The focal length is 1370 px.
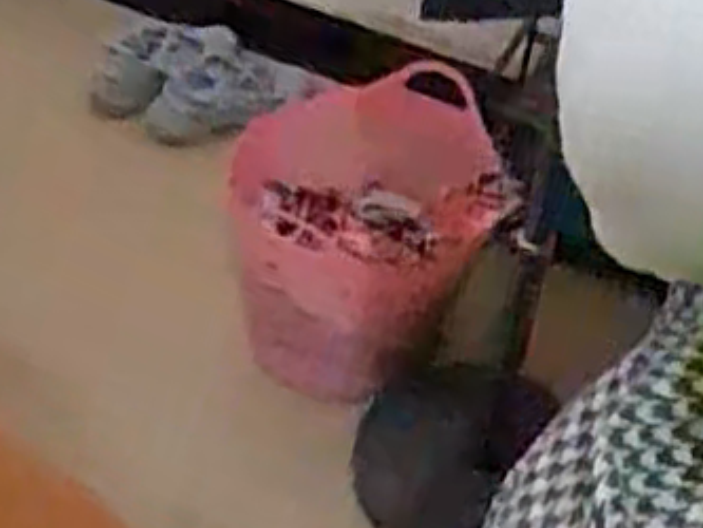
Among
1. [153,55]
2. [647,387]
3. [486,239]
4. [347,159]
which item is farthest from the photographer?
[153,55]

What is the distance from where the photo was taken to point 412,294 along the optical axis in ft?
5.69

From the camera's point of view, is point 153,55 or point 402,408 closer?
point 402,408

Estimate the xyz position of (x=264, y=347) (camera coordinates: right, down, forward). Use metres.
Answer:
(-0.113, 0.109, 1.793)

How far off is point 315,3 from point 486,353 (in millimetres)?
698

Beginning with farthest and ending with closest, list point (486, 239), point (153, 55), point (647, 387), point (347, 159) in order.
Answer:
point (153, 55) → point (347, 159) → point (486, 239) → point (647, 387)

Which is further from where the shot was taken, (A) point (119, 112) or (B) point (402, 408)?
(A) point (119, 112)

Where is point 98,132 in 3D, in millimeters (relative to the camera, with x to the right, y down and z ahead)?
(-398, -207, 2142)

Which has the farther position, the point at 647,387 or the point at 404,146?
the point at 404,146

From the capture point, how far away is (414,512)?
169.6cm

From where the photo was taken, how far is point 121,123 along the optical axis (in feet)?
6.97

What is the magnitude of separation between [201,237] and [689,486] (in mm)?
1386

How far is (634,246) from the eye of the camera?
27.82 inches

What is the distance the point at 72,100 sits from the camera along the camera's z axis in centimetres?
215.1

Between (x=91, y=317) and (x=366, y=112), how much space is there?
0.62 m

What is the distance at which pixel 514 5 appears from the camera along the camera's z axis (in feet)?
3.88

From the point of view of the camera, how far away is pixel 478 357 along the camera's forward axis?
1.72 m

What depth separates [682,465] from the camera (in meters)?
0.80

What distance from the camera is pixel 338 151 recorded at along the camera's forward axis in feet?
6.16

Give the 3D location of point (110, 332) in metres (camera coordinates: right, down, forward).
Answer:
(-0.383, 0.109, 2.182)

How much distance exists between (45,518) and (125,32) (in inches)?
69.10

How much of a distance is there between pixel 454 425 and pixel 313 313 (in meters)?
0.23

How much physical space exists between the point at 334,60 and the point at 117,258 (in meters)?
0.47
